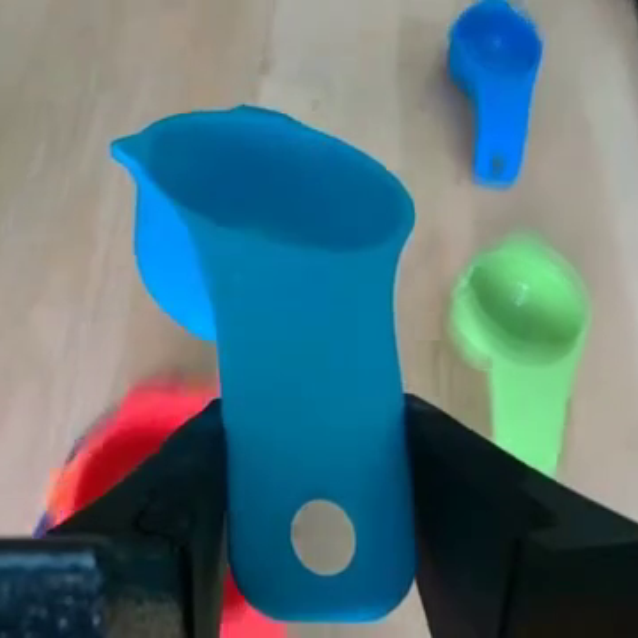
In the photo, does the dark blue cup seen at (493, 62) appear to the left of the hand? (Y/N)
N.

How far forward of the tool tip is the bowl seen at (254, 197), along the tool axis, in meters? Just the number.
0.020

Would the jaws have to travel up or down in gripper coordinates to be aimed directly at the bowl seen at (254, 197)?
up

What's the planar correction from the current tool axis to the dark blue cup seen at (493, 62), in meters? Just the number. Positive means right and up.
0.148, 0.083

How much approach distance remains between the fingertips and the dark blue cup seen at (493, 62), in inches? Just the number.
12.2

